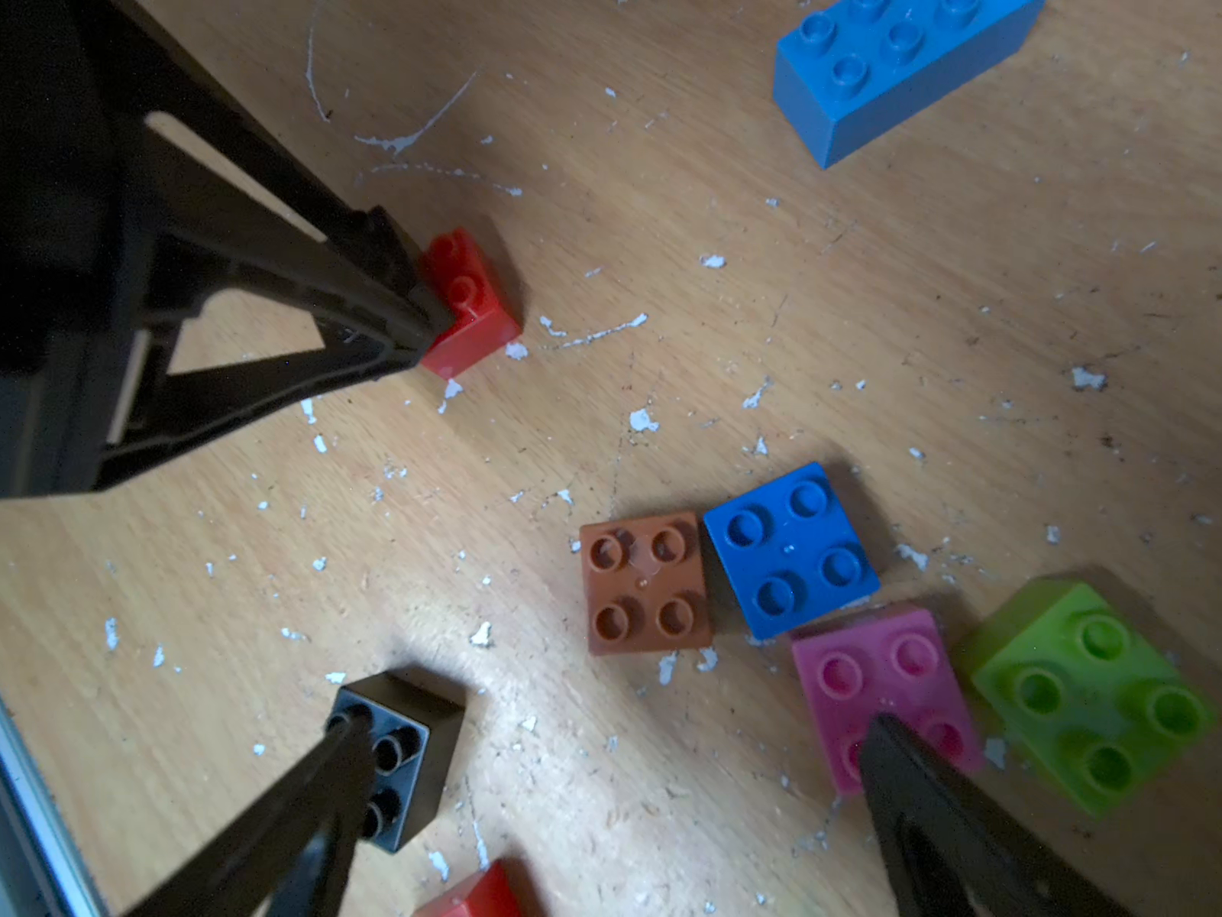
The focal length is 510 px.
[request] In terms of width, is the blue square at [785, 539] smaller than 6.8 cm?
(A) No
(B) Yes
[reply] (B) Yes
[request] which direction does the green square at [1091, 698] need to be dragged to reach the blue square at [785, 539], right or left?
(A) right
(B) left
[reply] (B) left
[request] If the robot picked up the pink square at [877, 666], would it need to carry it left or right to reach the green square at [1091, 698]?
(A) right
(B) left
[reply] (A) right
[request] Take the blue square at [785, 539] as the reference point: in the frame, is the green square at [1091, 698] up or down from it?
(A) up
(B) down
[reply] (B) down
